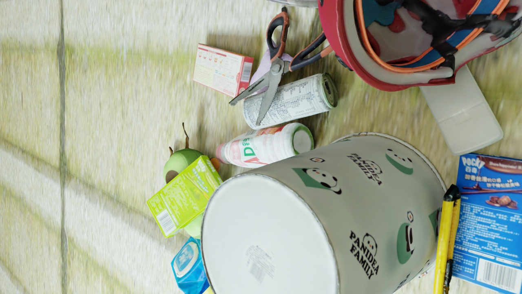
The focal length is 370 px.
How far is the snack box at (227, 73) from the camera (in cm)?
71.4
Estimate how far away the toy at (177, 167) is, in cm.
77.3
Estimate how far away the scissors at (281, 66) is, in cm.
58.0
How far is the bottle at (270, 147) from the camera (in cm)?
65.4
